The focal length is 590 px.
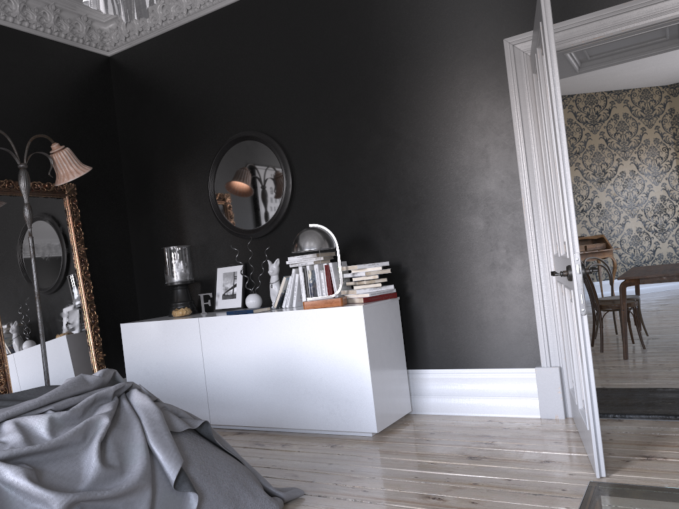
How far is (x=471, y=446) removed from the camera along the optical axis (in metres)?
3.49

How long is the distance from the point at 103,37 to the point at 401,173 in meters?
3.53

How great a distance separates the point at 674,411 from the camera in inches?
143

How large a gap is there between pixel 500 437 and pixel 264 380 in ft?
5.57

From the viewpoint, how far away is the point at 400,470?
3.23 meters

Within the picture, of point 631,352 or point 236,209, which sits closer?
point 236,209

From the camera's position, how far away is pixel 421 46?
4.22 meters

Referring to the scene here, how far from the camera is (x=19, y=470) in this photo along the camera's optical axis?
6.63 feet

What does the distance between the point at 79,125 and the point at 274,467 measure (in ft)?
12.6

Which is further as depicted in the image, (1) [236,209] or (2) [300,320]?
(1) [236,209]

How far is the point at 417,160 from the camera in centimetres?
429

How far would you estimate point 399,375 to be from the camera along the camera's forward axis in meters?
4.20

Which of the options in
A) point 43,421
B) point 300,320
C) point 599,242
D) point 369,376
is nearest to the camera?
point 43,421

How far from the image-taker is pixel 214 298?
525cm

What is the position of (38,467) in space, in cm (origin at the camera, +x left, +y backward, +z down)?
(110, -215, 73)

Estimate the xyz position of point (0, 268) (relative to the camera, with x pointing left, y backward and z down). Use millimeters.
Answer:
(2699, -4688, 20)

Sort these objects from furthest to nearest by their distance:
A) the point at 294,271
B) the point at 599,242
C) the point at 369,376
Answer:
the point at 599,242 → the point at 294,271 → the point at 369,376

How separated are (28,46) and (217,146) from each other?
1.86 meters

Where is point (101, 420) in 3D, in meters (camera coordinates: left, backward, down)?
(0.97, -2.39, 0.63)

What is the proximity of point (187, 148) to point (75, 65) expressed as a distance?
1.38 m

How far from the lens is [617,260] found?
36.6ft

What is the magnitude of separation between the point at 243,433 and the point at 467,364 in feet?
5.68

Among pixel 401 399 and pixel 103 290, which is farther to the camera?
pixel 103 290
